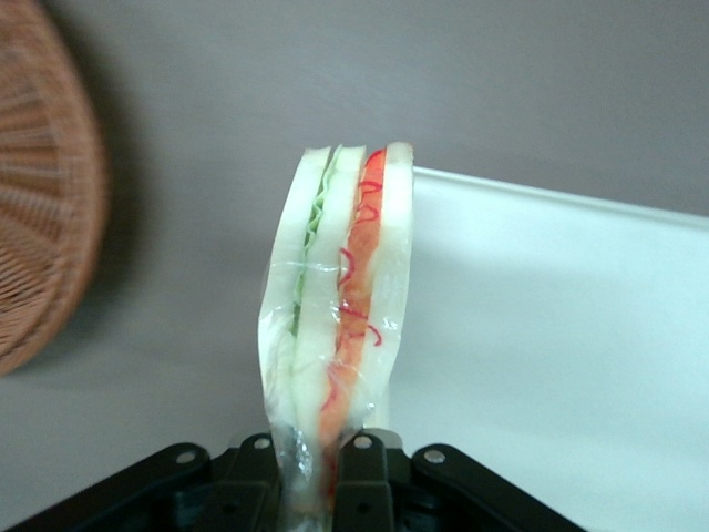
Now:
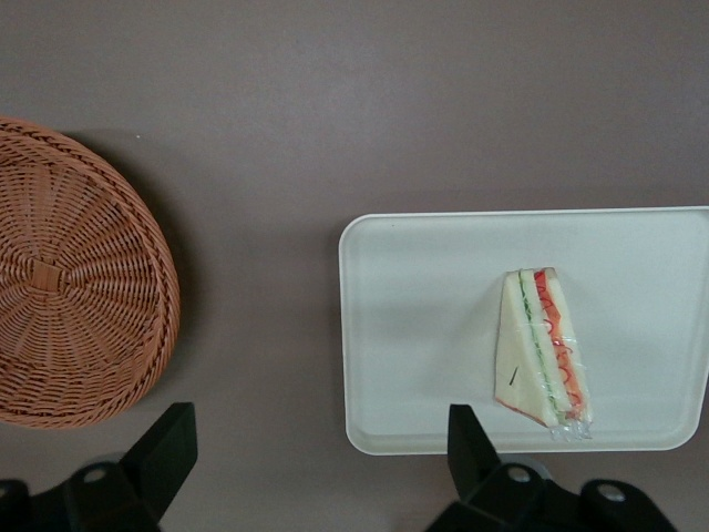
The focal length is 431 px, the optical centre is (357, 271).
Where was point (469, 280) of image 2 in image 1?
[527, 294]
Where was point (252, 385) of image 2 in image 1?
[191, 379]
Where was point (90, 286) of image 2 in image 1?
out of view
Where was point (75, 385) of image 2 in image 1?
out of view
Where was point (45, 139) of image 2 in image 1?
out of view
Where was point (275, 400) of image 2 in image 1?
[219, 408]
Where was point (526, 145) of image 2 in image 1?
[656, 113]
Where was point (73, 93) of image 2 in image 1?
out of view
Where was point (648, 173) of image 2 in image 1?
out of view
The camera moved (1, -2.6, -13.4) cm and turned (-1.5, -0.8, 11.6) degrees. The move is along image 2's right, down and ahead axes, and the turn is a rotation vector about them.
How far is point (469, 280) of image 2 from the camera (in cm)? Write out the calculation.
Same point in image 1: (527, 294)
Lens distortion: small
With the camera's turn undone = (527, 294) rotated by (1.5, 0.8, -11.6) degrees = (534, 247)
Shift in x = 534 - 469 = 65 px
Pixels from centre = 534 - 357 = 177 px
Depth = (focal length × move right - pixels from centre × move ahead) / shift = (431 × 1 - 177 × (-13.4)) / 65 = (431 - (-2371.8)) / 65 = 2802.8 / 65 = 43.1 cm
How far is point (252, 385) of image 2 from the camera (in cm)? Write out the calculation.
Same point in image 1: (191, 379)
Lens distortion: small
With the camera's turn undone = (191, 379) rotated by (1.5, 0.8, -11.6) degrees = (223, 397)
Shift in x = 223 - 252 = -29 px
Pixels from centre = 223 - 357 = -134 px
Depth = (focal length × move right - pixels from centre × move ahead) / shift = (431 × 1 - (-134) × (-13.4)) / (-29) = (431 - 1795.6) / (-29) = -1364.6 / (-29) = 47.1 cm
